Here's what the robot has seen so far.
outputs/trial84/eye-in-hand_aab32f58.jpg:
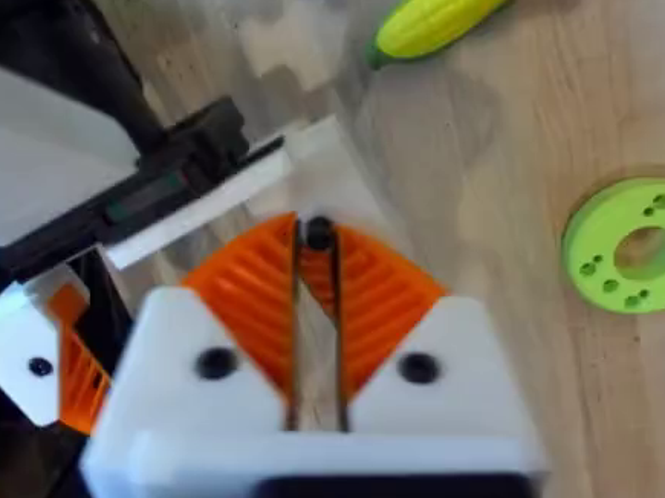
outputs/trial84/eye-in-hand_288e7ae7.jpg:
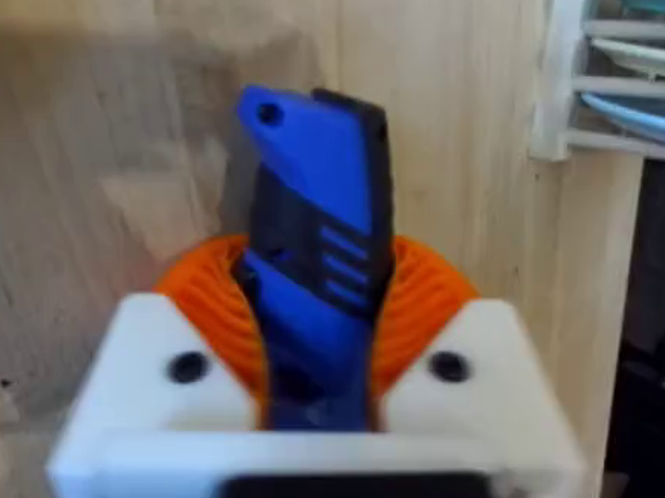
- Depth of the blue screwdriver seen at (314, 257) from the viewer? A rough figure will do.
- Approx. 17 centimeters.
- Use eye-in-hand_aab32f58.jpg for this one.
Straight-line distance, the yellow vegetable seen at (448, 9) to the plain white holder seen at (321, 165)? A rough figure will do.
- Approx. 16 centimeters.
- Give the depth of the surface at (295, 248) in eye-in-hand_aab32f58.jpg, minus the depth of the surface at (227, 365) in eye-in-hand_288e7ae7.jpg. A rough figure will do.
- 4 centimeters.
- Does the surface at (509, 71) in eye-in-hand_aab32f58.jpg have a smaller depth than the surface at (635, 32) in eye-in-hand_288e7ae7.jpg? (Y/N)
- N.
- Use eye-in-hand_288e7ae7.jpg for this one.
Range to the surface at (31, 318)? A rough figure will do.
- Approx. 16 centimeters.
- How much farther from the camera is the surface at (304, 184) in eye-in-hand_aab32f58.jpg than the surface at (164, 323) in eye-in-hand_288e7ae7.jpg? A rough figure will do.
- 4 centimeters.
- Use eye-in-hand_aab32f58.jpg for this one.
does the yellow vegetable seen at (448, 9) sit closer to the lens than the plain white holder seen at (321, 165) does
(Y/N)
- N.
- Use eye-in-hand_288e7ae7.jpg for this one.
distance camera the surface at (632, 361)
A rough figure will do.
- Approx. 232 centimeters.
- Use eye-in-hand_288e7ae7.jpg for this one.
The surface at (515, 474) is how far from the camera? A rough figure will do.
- Approx. 12 centimeters.
